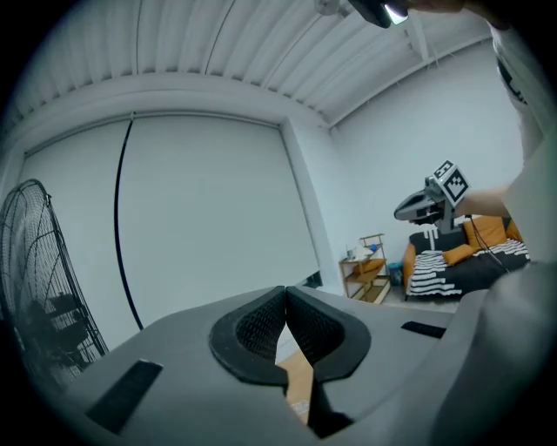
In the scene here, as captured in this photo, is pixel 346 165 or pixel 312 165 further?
pixel 346 165

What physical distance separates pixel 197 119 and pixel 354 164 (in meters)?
2.15

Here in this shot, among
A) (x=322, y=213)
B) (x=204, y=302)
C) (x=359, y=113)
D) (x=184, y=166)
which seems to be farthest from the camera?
(x=359, y=113)

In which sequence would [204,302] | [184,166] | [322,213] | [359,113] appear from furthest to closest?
[359,113]
[322,213]
[184,166]
[204,302]

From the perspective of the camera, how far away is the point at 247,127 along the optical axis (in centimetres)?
131.0

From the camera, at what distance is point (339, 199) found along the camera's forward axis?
160.9cm

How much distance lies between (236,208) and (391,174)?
2003mm

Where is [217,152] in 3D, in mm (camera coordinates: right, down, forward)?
(-595, -650, 1064)

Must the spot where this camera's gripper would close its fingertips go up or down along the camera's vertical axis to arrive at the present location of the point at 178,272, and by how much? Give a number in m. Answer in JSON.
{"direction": "down", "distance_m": 0.291}

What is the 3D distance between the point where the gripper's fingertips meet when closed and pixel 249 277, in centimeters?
102.0

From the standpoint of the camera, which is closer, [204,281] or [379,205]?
[204,281]

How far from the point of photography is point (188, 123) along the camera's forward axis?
0.94 metres

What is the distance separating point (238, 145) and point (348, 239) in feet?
5.42

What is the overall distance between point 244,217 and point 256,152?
2.404 ft

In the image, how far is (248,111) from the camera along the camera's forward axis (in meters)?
1.23

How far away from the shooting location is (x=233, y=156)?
1151 millimetres

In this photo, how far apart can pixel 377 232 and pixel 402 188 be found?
0.72 m

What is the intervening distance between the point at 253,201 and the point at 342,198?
1177 mm

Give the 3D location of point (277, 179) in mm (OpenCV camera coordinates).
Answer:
(-47, -468, 1385)

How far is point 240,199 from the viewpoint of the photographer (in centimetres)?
111.0

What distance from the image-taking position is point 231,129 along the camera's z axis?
3.898 ft

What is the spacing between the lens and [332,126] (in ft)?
6.28

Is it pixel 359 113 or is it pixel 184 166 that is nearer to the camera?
pixel 184 166

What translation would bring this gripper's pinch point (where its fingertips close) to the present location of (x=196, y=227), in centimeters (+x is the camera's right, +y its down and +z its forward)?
(-63.3, -1.3, 75.9)

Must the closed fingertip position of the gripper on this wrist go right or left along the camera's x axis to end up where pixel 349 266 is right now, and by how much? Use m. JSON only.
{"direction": "right", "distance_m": 0.803}

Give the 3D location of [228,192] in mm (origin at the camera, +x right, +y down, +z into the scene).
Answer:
(-451, -257, 1062)

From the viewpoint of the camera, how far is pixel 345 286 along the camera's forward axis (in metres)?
1.31
